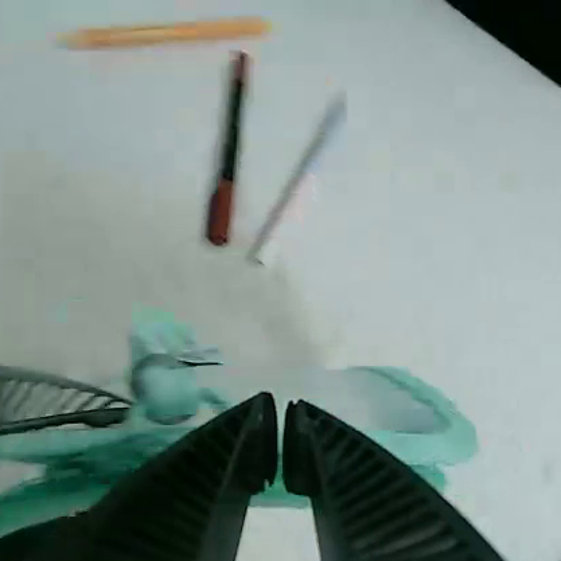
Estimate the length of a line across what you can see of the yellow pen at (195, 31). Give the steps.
Physical span ~ 14.0 cm
Opposite edges: (58, 41), (270, 26)
Apparent span = sqrt((270 - 58)**2 + (41 - 26)**2) = 213 px
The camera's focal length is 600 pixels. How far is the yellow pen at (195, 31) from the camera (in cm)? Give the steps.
Depth = focal length * physical span / apparent span = 600 * 14.0 / 213 = 39.4 cm
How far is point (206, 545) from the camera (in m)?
0.093
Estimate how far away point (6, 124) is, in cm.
37.2
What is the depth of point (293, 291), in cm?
37.1
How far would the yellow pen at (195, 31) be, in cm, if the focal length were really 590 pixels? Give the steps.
Depth = focal length * physical span / apparent span = 590 * 14.0 / 213 = 38.8 cm
